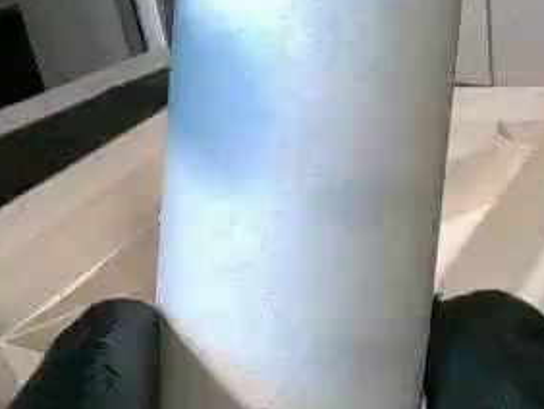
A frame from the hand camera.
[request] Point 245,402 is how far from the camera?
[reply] About 9.6 cm.
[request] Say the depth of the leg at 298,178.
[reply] About 9.7 cm.
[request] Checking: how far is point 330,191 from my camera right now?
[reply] About 9.8 cm.
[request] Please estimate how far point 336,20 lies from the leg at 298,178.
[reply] About 2.0 cm.
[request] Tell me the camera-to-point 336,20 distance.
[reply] About 9.8 cm.
